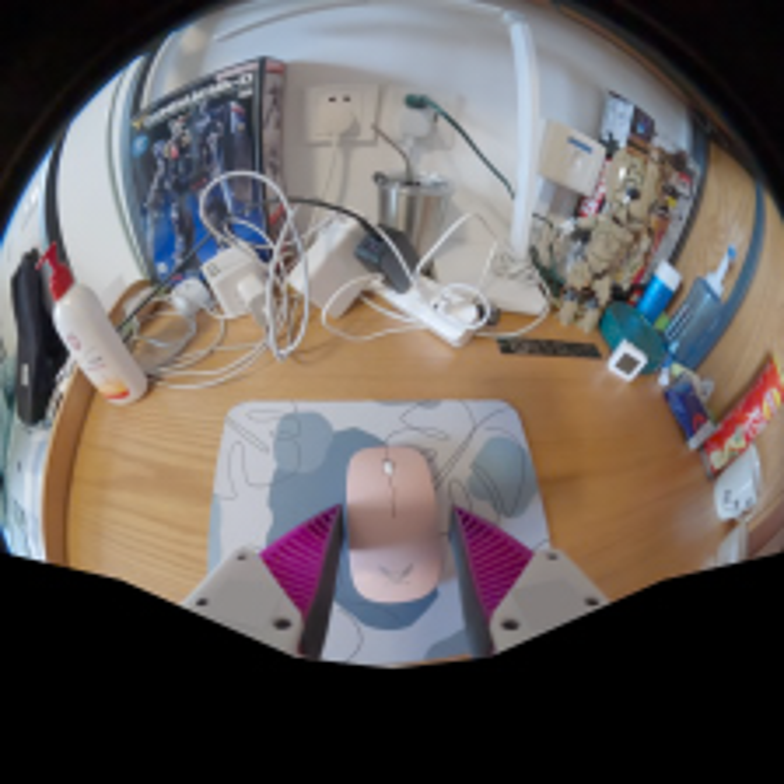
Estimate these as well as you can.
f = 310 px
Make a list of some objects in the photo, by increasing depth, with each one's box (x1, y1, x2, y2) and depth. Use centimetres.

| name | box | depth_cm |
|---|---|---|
| pink computer mouse | [346, 448, 441, 602] | 17.3 |
| mouse pad | [206, 399, 550, 665] | 22.4 |
| white power adapter | [287, 214, 368, 318] | 26.3 |
| white power adapter | [203, 248, 266, 318] | 27.3 |
| metal cup | [374, 172, 455, 256] | 27.9 |
| red snack package | [578, 158, 609, 217] | 30.1 |
| white power strip | [371, 276, 476, 346] | 30.4 |
| white charging cable | [416, 214, 550, 340] | 35.7 |

